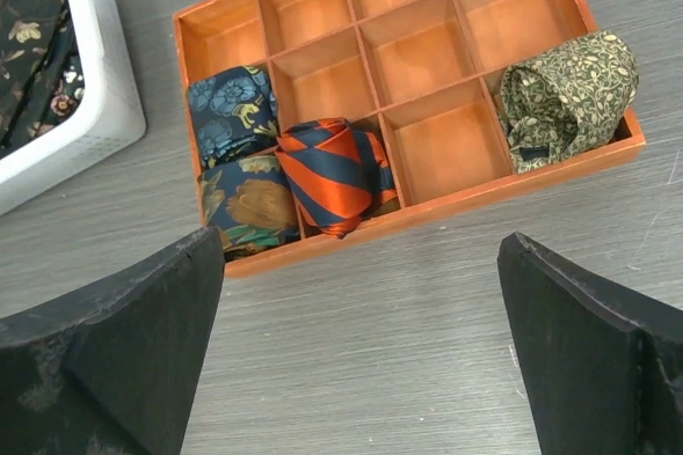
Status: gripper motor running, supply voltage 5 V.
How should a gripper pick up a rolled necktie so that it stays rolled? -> Grip it gently around its sides and lift it straight up so it doesn't unroll.
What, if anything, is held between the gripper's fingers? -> Nothing
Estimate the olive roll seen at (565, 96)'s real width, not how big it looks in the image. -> about 10.0 cm
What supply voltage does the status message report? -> The reported supply voltage is 5 V.
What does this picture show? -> An open two-fingered gripper is above a grey wood-look surface with a divided orange tray holding rolled patterned fabric and a white bin at the upper left.
